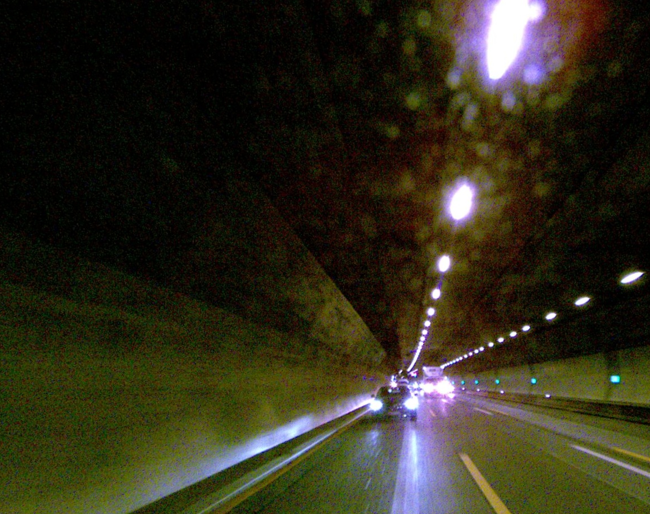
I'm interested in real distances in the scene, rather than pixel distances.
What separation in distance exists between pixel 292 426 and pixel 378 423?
263 inches

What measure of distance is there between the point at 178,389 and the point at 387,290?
38.2 feet

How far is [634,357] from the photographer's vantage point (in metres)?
24.6

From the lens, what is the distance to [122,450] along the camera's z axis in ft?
21.5

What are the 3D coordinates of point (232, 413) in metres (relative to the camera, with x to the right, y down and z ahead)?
(-1.86, 3.16, 10.51)

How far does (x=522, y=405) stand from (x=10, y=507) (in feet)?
89.9

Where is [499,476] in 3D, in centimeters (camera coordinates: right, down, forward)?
(296, 363, 784)

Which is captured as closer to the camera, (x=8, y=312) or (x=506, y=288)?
(x=8, y=312)

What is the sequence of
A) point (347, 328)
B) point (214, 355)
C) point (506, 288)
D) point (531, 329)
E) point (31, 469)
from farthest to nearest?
point (531, 329)
point (347, 328)
point (506, 288)
point (214, 355)
point (31, 469)

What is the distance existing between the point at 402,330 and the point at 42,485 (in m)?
29.6

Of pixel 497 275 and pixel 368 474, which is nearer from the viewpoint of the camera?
pixel 368 474

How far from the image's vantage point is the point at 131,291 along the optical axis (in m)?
7.23

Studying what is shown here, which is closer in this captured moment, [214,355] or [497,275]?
[214,355]

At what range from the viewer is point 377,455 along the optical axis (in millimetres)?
11160

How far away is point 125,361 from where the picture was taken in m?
7.10

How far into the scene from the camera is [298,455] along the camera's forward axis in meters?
11.5

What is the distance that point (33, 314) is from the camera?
5.66 meters

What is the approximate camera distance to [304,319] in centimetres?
1621

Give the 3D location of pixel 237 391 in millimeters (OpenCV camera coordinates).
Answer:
(-1836, 2863, 11077)

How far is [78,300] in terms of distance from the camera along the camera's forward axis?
6.29 m

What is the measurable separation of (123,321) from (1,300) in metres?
1.95

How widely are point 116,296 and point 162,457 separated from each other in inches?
90.0

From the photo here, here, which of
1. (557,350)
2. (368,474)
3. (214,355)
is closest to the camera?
(368,474)
